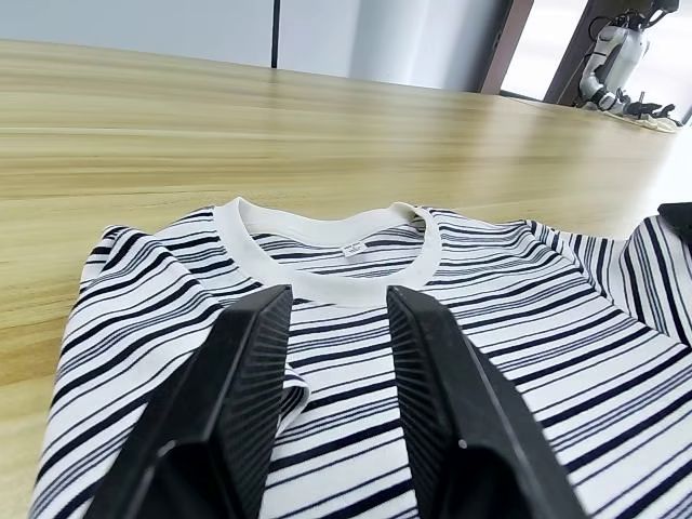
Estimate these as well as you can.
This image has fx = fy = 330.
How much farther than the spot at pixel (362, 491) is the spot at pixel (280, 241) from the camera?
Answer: 99 millimeters.
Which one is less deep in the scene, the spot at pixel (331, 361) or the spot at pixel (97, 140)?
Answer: The spot at pixel (331, 361).
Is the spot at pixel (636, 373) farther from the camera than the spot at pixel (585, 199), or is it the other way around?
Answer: The spot at pixel (585, 199).
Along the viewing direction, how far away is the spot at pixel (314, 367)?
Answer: 137 millimeters.
